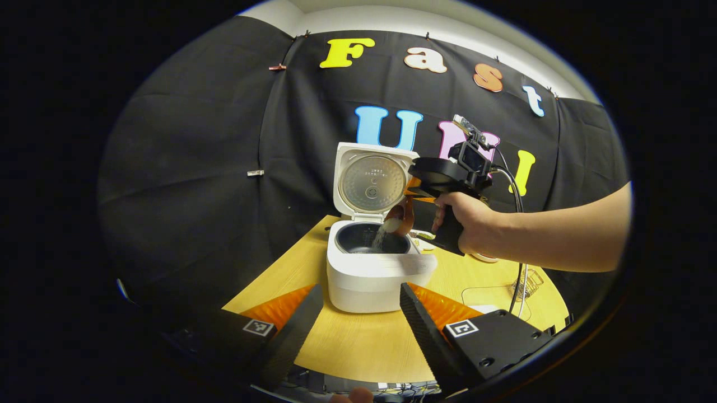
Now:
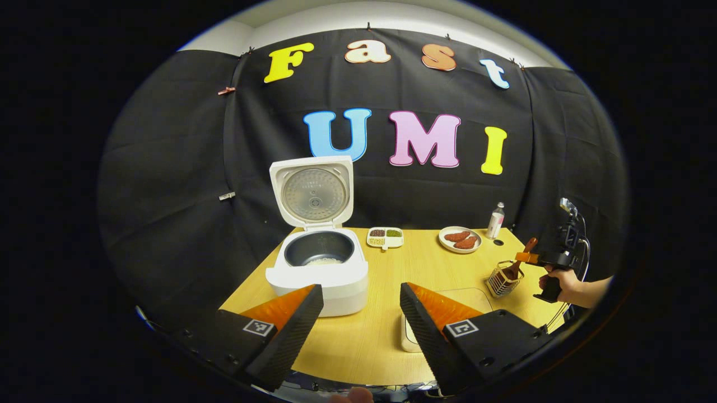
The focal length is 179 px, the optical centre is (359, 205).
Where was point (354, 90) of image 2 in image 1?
[409, 93]
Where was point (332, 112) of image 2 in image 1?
[385, 109]
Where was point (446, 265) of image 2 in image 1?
[474, 270]
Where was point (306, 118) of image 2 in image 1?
[358, 110]
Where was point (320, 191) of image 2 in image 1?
[382, 180]
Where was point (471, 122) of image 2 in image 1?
[507, 144]
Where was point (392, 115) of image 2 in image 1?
[441, 124]
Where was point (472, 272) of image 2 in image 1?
[497, 280]
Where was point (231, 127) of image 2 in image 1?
[275, 104]
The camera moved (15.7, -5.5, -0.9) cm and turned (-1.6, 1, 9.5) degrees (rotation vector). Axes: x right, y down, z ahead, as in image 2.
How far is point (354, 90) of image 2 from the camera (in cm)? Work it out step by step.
Match in image 1: (409, 93)
Lens distortion: too large to triangulate
Estimated depth ≈ 70.5 cm
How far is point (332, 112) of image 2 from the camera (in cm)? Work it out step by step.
Match in image 1: (385, 109)
Lens distortion: too large to triangulate
Estimated depth ≈ 75.6 cm
